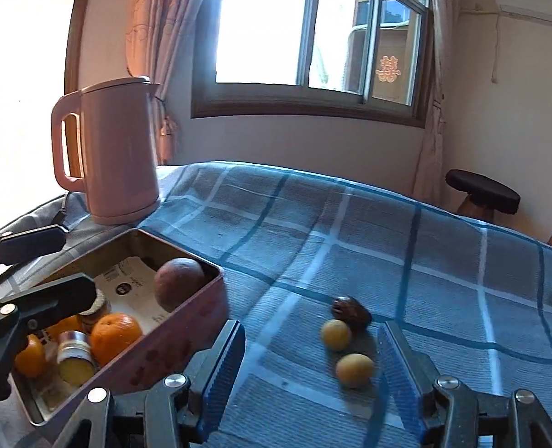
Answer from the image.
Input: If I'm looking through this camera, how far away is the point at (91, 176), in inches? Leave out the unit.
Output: 15
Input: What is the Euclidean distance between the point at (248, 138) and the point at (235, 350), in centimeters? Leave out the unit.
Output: 128
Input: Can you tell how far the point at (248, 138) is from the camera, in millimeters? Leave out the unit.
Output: 1292
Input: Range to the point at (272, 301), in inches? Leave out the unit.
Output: 10
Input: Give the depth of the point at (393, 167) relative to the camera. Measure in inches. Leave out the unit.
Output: 78
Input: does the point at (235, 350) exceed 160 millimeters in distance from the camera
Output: No.
